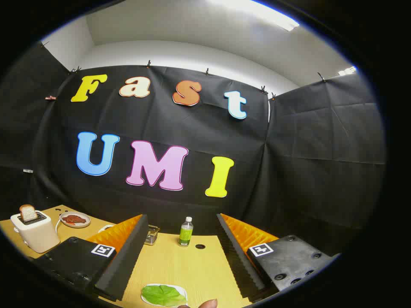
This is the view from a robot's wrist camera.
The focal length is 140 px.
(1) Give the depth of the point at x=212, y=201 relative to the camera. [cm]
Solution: 90.4 cm
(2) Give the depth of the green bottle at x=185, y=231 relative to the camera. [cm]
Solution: 58.9 cm
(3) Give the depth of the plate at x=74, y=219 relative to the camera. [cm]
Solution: 46.0 cm
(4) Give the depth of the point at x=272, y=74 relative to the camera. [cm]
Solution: 137.2 cm
